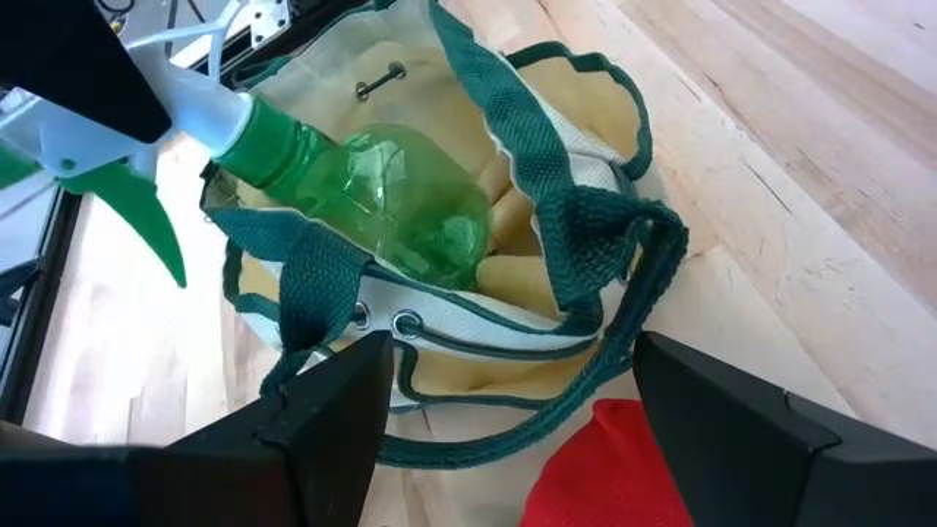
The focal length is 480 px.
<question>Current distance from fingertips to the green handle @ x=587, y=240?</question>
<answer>3.5 cm</answer>
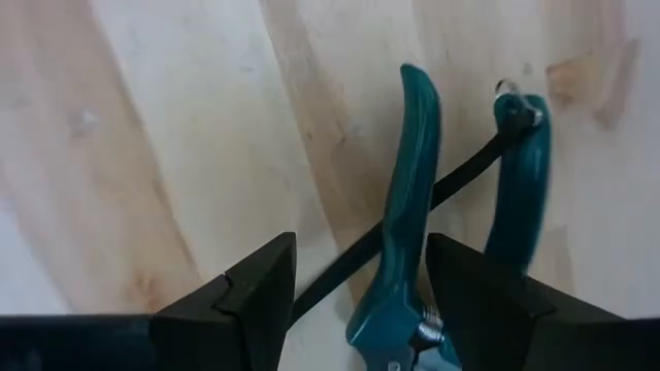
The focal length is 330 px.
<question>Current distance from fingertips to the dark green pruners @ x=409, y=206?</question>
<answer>2.2 cm</answer>
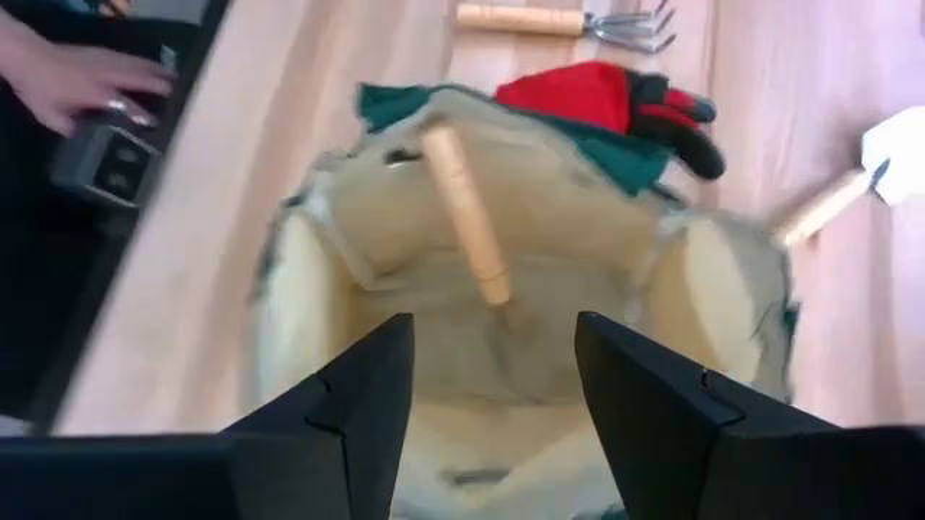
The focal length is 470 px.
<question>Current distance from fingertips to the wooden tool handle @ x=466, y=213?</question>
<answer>9.4 cm</answer>
